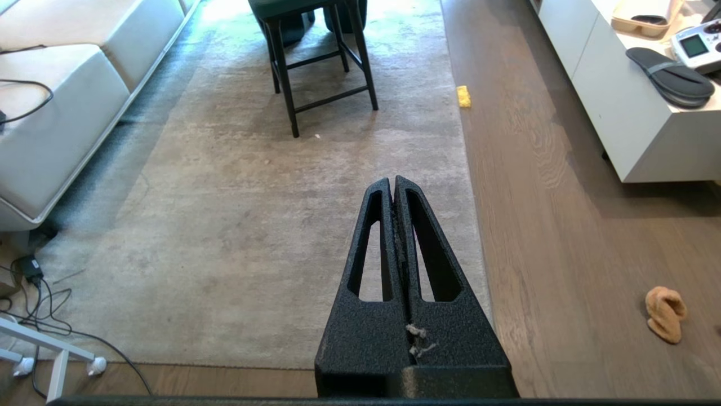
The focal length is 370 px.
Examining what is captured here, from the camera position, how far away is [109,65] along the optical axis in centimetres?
160.9

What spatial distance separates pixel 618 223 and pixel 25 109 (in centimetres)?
210.0

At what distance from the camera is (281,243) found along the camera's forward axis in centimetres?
133.3

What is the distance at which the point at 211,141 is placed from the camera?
5.637 feet

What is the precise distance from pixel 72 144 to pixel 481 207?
161.8 centimetres

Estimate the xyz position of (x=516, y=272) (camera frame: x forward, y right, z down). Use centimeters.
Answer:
(117.9, 50.4, 20.8)

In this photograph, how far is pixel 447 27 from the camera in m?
2.152

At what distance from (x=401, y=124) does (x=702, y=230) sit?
1145 millimetres

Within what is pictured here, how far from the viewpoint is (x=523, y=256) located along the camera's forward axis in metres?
1.209

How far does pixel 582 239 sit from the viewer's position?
48.15 inches

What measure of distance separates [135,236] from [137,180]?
0.318 m

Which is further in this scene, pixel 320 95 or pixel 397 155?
pixel 320 95

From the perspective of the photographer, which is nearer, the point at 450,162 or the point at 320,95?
the point at 450,162

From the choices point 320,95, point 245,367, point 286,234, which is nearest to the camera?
point 245,367

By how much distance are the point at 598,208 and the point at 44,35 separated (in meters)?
2.451

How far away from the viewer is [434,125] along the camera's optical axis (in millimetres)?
1631

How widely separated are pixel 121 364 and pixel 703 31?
2007 millimetres

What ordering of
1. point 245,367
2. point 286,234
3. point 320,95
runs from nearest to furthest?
1. point 245,367
2. point 286,234
3. point 320,95

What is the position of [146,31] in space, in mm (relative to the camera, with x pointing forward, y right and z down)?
(1853, -1097, -906)

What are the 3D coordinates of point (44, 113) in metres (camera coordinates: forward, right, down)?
(1.316, -1.150, -0.347)

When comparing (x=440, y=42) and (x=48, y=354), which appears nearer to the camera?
(x=48, y=354)

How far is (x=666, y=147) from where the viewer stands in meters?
1.085

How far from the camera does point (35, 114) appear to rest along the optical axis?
128.3 cm
